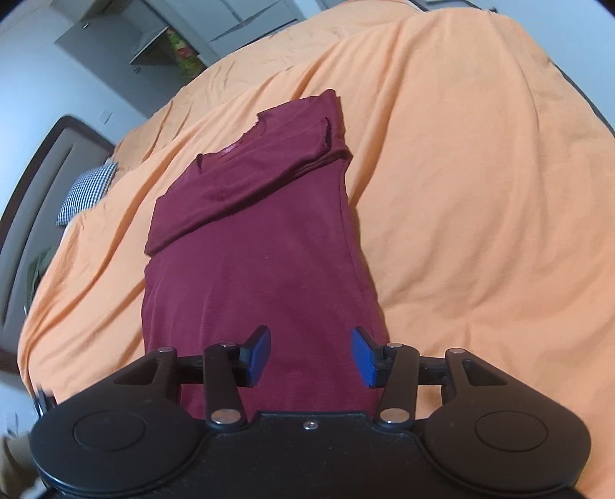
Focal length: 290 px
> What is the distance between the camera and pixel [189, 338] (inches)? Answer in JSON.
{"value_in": 13.9}
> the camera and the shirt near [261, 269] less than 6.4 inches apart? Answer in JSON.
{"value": false}
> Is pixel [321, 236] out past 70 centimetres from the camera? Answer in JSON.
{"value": false}
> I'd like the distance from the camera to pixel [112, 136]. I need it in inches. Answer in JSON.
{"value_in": 78.1}
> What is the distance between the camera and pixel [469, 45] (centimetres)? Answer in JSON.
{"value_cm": 34.3}
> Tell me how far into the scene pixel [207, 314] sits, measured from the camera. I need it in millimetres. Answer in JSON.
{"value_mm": 351}
